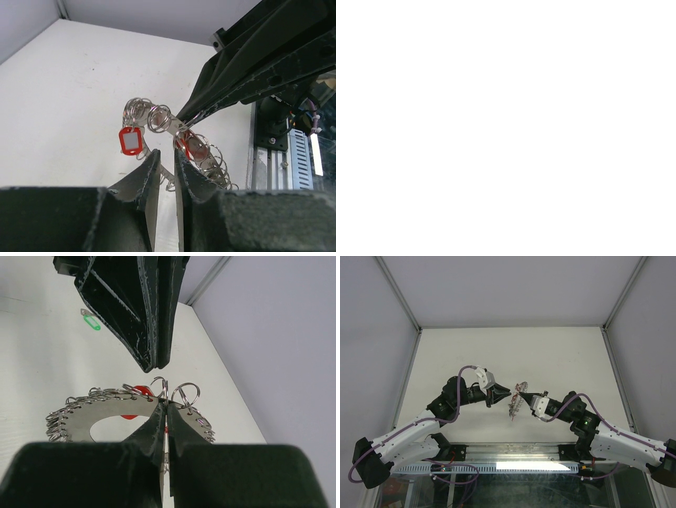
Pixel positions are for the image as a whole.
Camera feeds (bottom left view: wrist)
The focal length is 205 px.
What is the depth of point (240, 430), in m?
0.605
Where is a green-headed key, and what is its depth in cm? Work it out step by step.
Pixel: (91, 322)
Edges: (80, 309), (100, 328)
Apparent span = sqrt((100 - 80)^2 + (328 - 309)^2) = 28 px
True span ≈ 7.1 cm
Depth = focal length * true span / apparent span = 205 * 7.1 / 28 = 52.0 cm
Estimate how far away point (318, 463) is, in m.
0.567
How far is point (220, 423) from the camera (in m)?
0.570
